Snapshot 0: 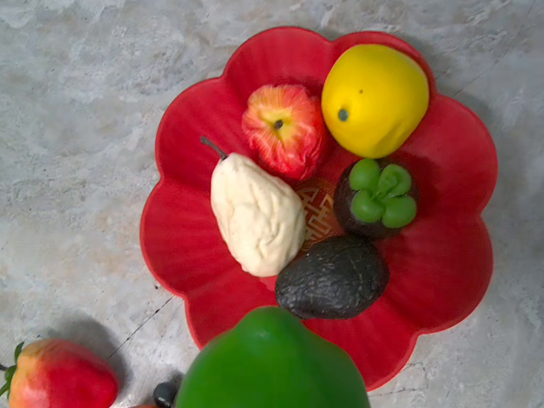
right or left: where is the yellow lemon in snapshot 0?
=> right
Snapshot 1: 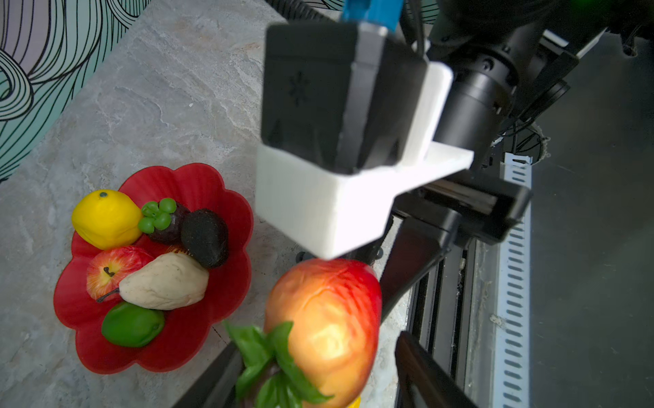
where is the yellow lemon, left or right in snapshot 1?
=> left
